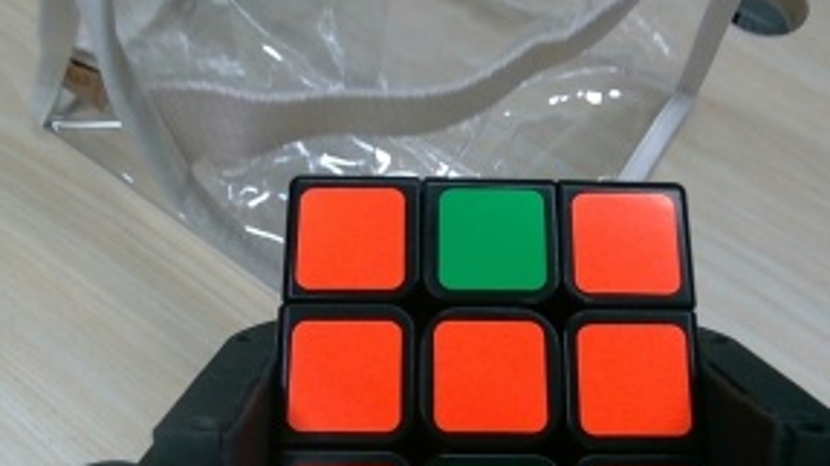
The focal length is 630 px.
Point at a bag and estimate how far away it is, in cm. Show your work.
Pixel: (253, 76)
Edges: (56, 130), (675, 130)
Apparent span = 675 - 56 = 619 px
True span ≈ 28.8 cm
Depth = focal length · true span / apparent span = 630 · 28.8 / 619 = 29.3 cm
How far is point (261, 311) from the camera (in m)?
0.261
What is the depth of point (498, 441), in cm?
8.1
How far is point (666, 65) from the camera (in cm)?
31.0
